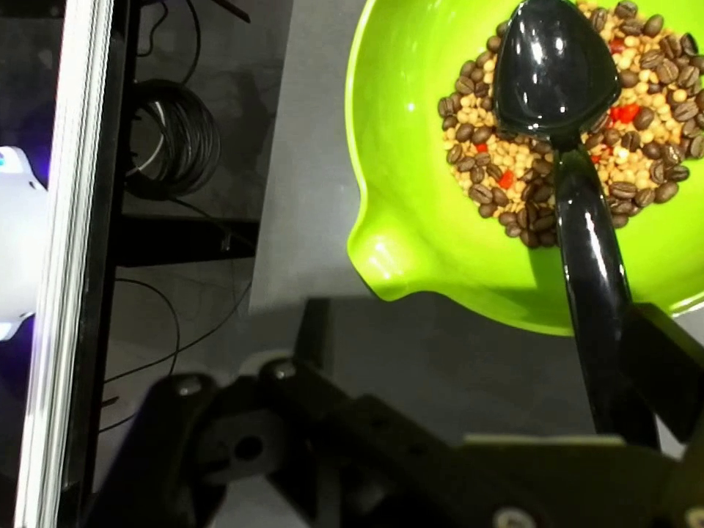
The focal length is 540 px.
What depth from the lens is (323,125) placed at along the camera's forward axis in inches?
13.16

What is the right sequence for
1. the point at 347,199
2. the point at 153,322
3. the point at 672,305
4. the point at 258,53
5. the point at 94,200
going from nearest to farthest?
the point at 672,305 → the point at 347,199 → the point at 94,200 → the point at 258,53 → the point at 153,322

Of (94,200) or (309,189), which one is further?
(94,200)

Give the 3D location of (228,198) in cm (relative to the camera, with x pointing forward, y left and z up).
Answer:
(131.7, 29.7, 15.9)

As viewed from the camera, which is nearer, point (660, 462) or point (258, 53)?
point (660, 462)

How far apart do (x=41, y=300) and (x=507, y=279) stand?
42.2 centimetres

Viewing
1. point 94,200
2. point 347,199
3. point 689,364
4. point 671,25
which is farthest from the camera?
point 94,200

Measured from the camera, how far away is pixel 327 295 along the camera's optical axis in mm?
338

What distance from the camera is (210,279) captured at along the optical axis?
1.38 metres

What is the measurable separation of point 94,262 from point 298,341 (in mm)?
266

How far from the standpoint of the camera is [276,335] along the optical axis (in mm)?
353

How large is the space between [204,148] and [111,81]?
0.23m

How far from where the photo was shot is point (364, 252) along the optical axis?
23.7 centimetres

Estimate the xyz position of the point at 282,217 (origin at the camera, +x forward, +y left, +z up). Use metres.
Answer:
(0.348, 0.044, 0.030)

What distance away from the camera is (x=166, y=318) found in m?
1.42

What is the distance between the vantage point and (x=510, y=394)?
29.6 centimetres

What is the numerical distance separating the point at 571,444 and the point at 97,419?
551 mm

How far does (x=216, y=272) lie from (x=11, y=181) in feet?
2.86

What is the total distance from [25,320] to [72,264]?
0.298 ft

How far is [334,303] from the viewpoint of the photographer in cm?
33.6

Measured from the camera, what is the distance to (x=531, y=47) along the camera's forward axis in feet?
0.81

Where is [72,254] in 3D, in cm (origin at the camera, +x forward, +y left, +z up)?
(49.4, 24.8, 0.8)

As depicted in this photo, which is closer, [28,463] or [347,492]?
[347,492]
